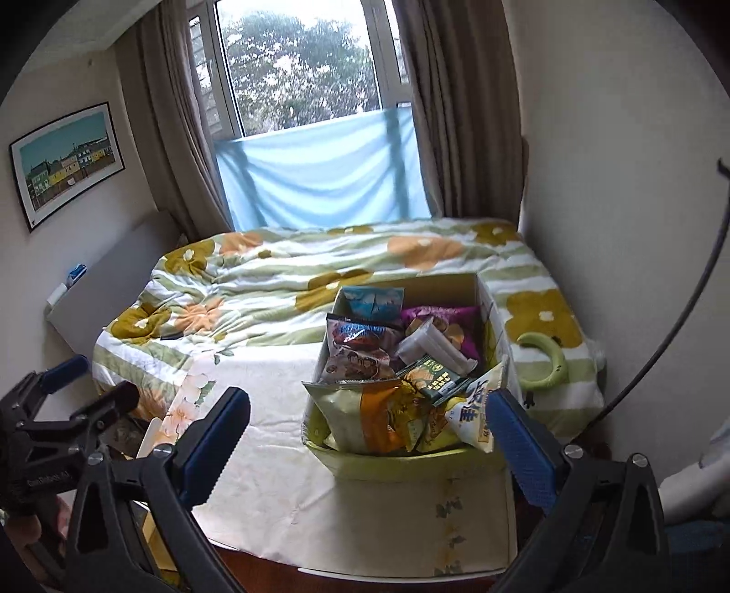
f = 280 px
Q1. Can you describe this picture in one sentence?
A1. A box full of packaged snacks sits on a cloth-covered surface in front of a bed with a floral cover, in a bedroom with a window and dark gripper jaws in the foreground.

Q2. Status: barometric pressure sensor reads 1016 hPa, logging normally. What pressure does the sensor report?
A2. 1016 hPa

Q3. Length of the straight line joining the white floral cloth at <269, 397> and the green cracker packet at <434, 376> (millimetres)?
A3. Roughly 324 millimetres.

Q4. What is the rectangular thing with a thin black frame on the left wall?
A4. It is a framed picture showing a row of buildings under a teal sky.

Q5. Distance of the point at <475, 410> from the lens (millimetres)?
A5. Its depth is about 239 millimetres.

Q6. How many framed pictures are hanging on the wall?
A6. There is one framed picture on the wall.

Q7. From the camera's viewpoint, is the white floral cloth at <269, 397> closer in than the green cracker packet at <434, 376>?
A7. No.

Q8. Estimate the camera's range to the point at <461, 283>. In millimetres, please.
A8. 476 millimetres from the camera.

